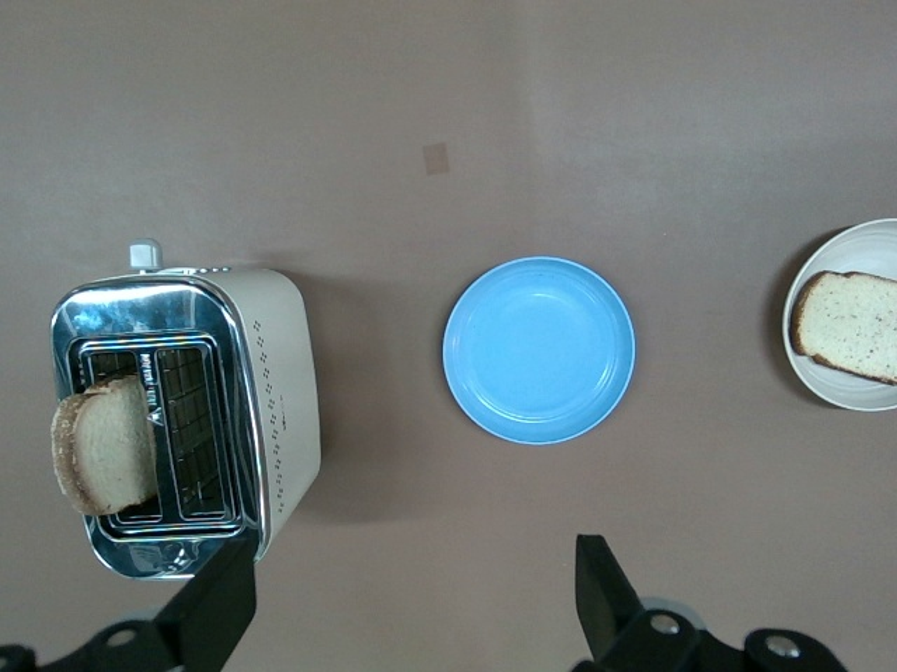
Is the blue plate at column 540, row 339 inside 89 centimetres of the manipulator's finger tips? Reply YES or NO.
YES
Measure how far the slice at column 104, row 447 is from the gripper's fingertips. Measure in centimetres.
Estimated at 34.0 centimetres.
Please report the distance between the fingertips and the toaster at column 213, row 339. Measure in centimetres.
Around 30.4 centimetres to the toaster at column 213, row 339.
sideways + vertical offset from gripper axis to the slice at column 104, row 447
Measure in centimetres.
Move the gripper 24.7 centimetres left and 3.6 centimetres down.
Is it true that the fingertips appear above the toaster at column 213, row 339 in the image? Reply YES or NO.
NO.
